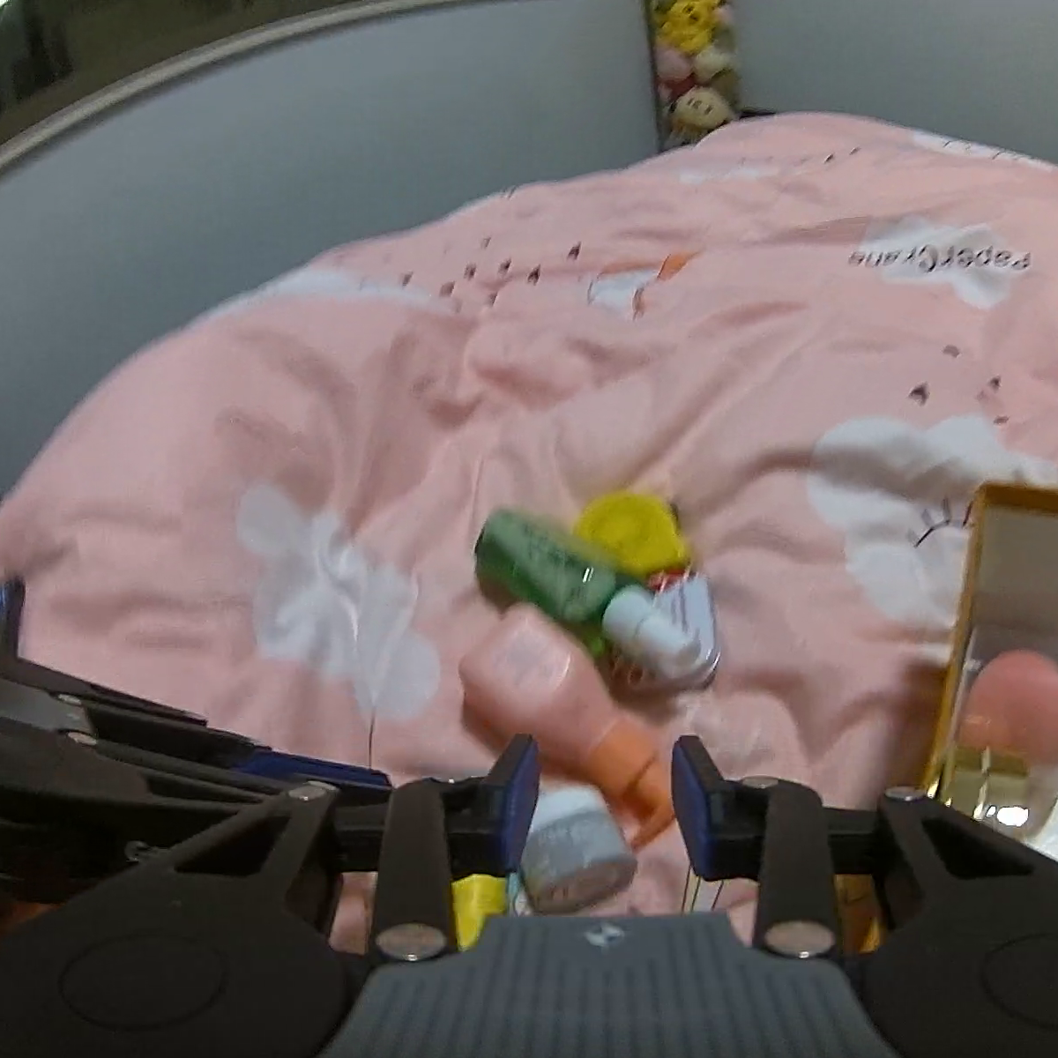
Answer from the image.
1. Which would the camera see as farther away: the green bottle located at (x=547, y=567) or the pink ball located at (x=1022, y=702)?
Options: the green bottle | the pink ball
the green bottle
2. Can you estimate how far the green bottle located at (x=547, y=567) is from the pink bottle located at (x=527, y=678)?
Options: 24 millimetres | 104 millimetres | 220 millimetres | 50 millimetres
50 millimetres
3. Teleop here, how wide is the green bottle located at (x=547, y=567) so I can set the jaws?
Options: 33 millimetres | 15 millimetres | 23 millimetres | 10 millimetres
33 millimetres
